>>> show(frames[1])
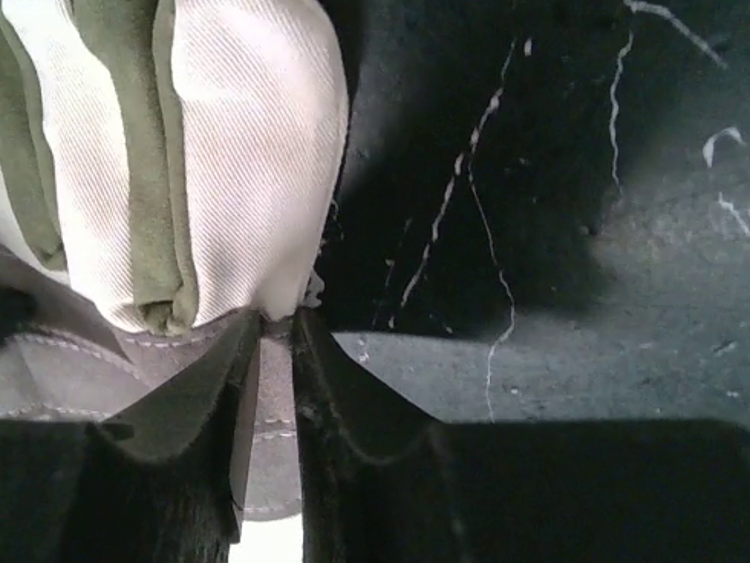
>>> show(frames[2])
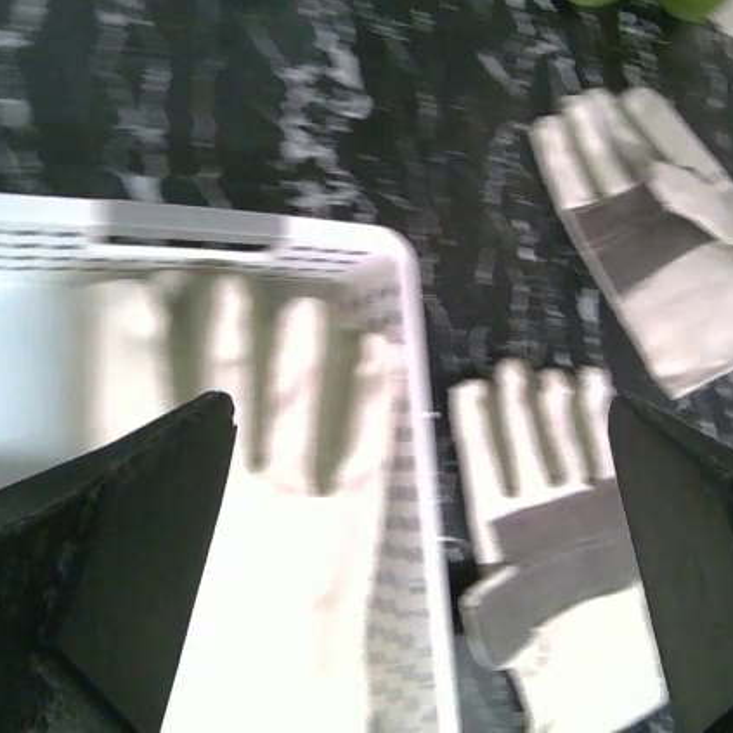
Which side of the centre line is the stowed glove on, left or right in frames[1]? left
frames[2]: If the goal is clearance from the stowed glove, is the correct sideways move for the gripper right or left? left
